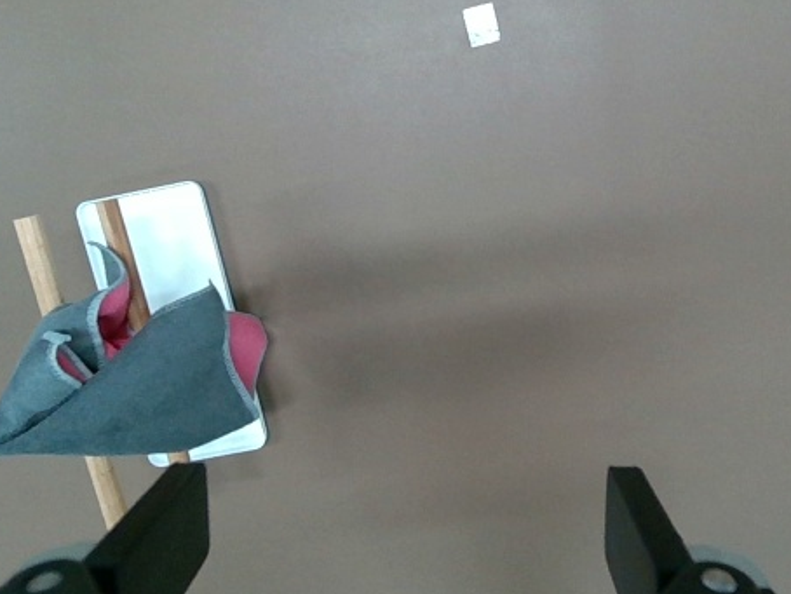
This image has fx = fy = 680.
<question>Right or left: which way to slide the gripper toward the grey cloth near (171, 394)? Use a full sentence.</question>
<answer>Relative to my fingers, the grey cloth is on my left.</answer>
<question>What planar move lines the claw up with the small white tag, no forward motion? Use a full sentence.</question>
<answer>Pointing the fingers straight at the small white tag calls for a shift of 3.1 cm to the right and 19.2 cm up.</answer>
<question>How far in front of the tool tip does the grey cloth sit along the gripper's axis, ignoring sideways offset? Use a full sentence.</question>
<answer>The forward offset of the grey cloth from the gripper's fingertips along the gripper's axis is 26.3 cm.</answer>
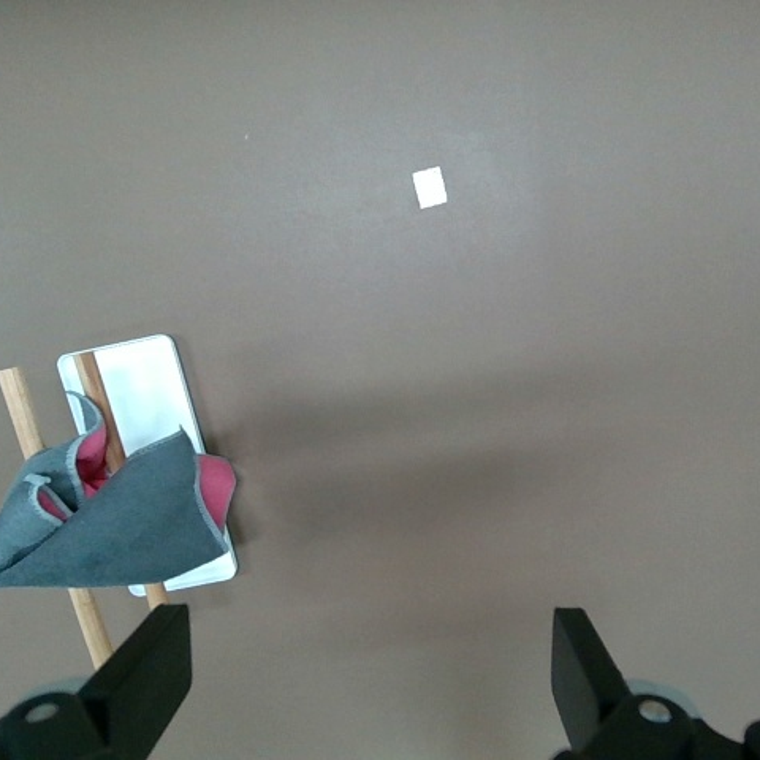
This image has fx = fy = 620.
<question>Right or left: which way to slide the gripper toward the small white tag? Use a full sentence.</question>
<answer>Relative to my fingers, the small white tag is on my right.</answer>
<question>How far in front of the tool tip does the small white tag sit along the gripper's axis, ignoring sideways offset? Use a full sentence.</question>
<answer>The forward offset of the small white tag from the gripper's fingertips along the gripper's axis is 38.8 cm.</answer>
